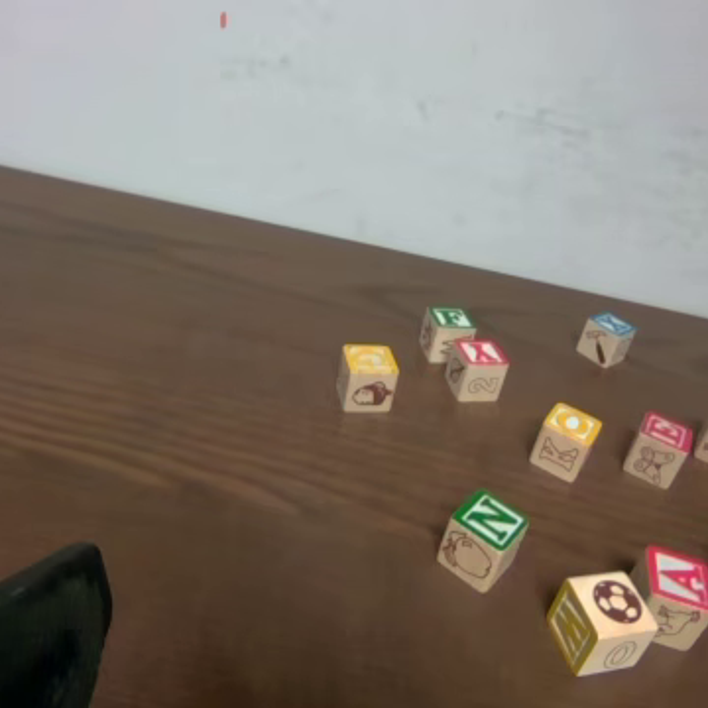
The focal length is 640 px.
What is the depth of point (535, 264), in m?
0.617
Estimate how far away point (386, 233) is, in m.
0.610
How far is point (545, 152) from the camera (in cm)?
56.5
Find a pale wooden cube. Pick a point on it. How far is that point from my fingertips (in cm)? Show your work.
Where the fingertips would meet: pixel (407, 580), depth ≈ 9.5 cm
Pale wooden cube: pixel (602, 628), depth ≈ 25.8 cm
Forward = object depth - fingertip depth = 25.8 - 9.5 = 16.3 cm
Right of the fingertips ≈ 7.8 cm
Down from the fingertips ≈ 7.7 cm
Straight-line distance = √(forward² + right² + down²) = √(16.3² + 7.8² + 7.7²) = 19.6 cm
